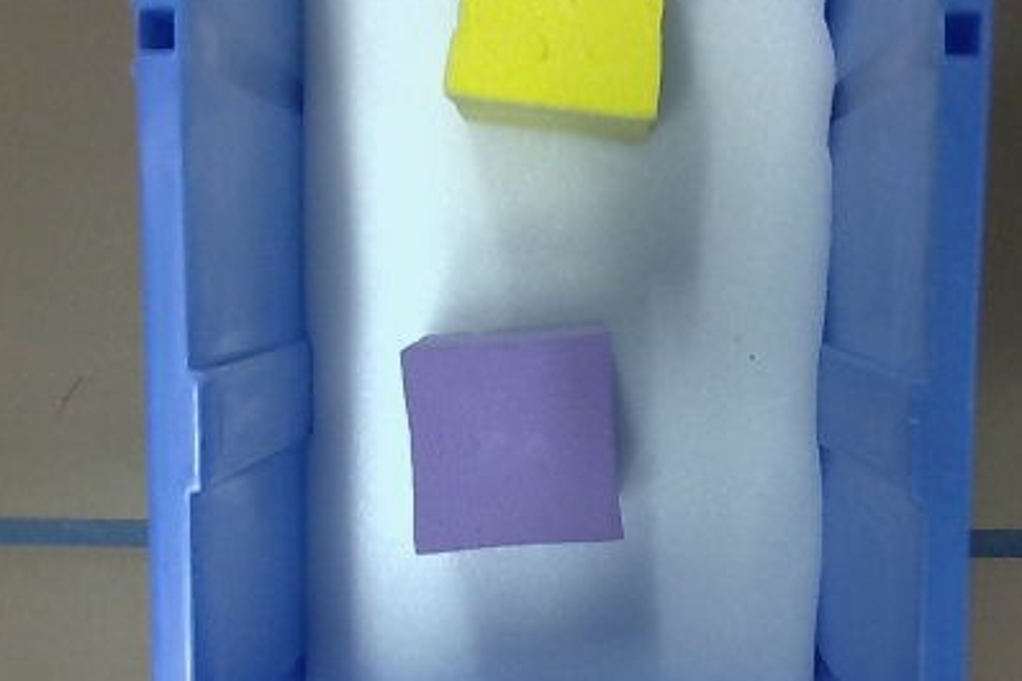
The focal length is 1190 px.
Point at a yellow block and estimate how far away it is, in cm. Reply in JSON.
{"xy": [555, 39], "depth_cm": 32.0}
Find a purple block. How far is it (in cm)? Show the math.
Pixel: (509, 412)
Edge pixels: (505, 332), (520, 542)
Apparent span = √((520 − 505)² + (542 − 332)²) = 211 px
Actual span ≈ 6.0 cm
Distance from the camera = focal length × actual span ÷ apparent span = 1190 × 6.0 ÷ 211 = 33.8 cm
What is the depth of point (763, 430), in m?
0.39
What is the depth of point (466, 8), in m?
0.32
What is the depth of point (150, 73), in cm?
28.2
